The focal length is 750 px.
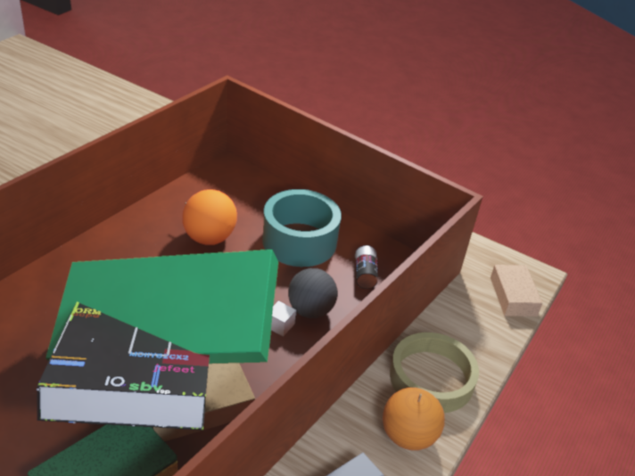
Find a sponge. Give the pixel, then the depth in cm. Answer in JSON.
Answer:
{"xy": [103, 471], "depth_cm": 65.6}

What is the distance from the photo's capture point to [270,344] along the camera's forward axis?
82.5 centimetres

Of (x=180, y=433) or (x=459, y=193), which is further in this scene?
(x=459, y=193)

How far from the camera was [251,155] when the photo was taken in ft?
3.544

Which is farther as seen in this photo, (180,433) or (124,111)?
(124,111)

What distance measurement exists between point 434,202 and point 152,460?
452mm

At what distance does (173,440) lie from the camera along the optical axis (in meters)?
0.718

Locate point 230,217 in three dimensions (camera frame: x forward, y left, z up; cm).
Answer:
(91.4, 10.6, 2.6)

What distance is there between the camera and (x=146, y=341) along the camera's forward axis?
2.275ft

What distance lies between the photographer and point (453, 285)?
3.059ft

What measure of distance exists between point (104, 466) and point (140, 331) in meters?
0.126

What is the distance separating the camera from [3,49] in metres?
1.288

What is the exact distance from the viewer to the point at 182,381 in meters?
0.640

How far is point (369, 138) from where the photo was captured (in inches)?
110.24

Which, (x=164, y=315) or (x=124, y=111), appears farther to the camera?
(x=124, y=111)

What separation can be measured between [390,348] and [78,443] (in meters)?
0.346

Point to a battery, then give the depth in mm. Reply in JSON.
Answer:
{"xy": [366, 267], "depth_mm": 899}

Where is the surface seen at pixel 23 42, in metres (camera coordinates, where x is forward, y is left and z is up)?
(1.314, 0.514, 0.342)

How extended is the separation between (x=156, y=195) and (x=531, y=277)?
1.654 ft
